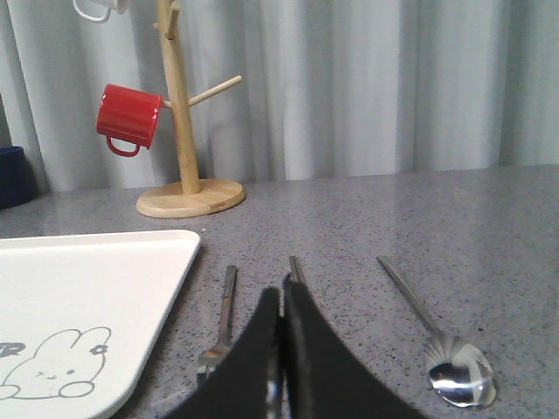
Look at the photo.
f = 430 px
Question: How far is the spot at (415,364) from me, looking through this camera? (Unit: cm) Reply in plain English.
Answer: Somewhere near 26.4 cm.

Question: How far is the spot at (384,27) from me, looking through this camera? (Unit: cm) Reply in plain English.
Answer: Somewhere near 61.4 cm.

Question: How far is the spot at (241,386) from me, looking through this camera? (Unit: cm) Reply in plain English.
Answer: Somewhere near 7.0 cm.

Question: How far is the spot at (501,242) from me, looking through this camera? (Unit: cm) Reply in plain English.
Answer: Somewhere near 42.0 cm.

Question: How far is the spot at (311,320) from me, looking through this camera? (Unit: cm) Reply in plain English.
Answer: Somewhere near 9.2 cm.

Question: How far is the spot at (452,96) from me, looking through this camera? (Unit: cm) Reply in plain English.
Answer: Somewhere near 64.6 cm.

